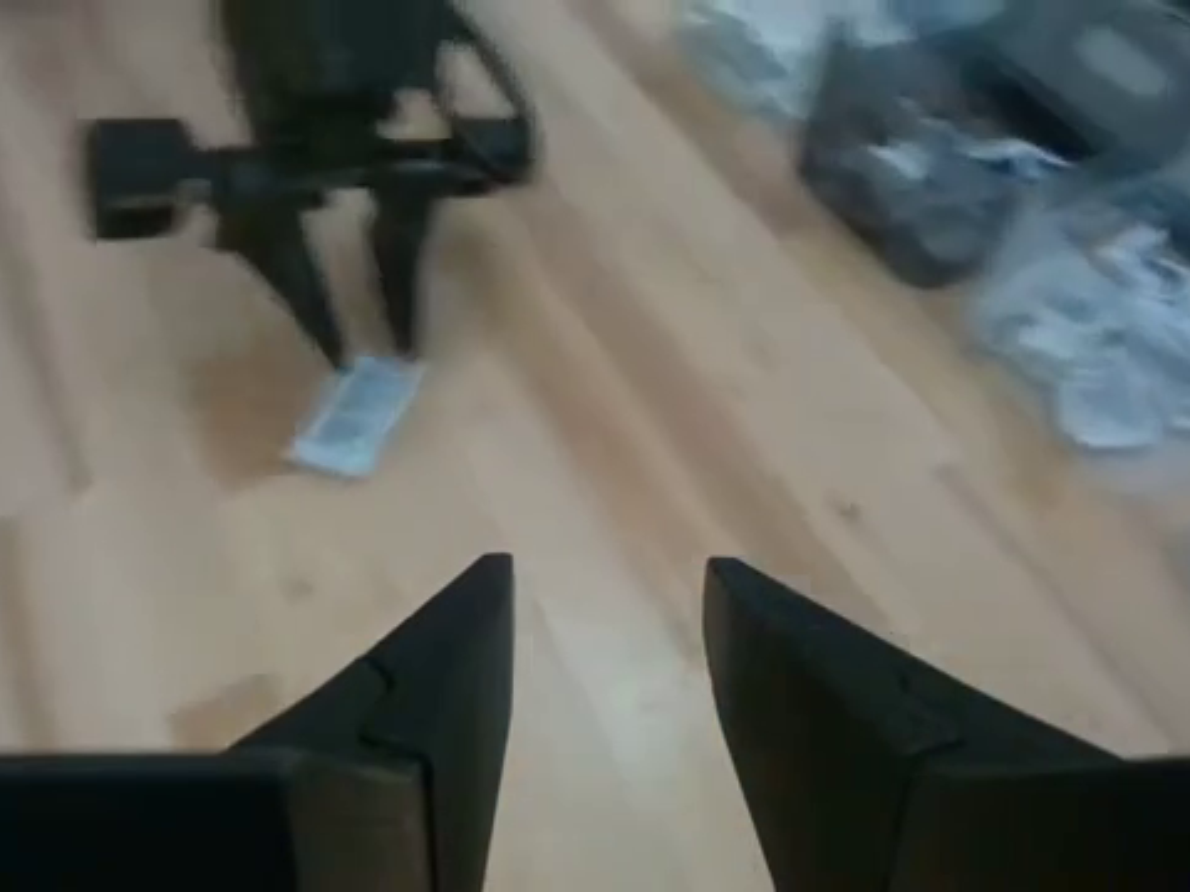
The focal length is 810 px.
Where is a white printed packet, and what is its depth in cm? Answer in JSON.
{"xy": [338, 447], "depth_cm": 34.2}
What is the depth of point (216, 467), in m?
0.334
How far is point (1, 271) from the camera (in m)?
0.377
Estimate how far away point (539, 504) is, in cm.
33.8
